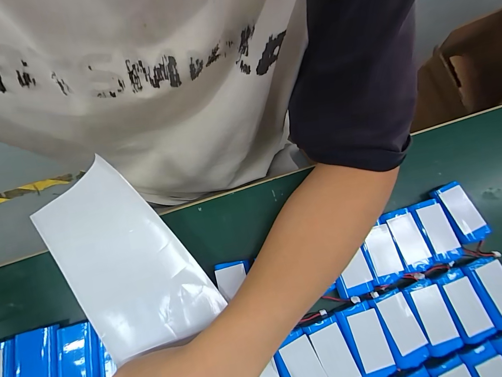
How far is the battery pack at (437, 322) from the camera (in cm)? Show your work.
Opposite edges: (416, 281), (449, 354)
Actual size ≈ 7.9 cm
Apparent size = √((449 - 416)² + (354 - 281)²) = 80 px
Focal length ≈ 260 px
Distance from the camera = focal length × actual size / apparent size = 260 × 7.9 / 80 = 25.7 cm
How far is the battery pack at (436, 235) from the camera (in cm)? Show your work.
Opposite edges: (421, 202), (453, 261)
Actual size ≈ 7.4 cm
Apparent size = √((453 - 421)² + (261 - 202)²) = 67 px
Distance from the camera = focal length × actual size / apparent size = 260 × 7.4 / 67 = 28.7 cm
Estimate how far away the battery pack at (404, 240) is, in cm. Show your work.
Opposite edges: (393, 211), (424, 271)
Actual size ≈ 7.3 cm
Apparent size = √((424 - 393)² + (271 - 211)²) = 68 px
Distance from the camera = focal length × actual size / apparent size = 260 × 7.3 / 68 = 27.9 cm
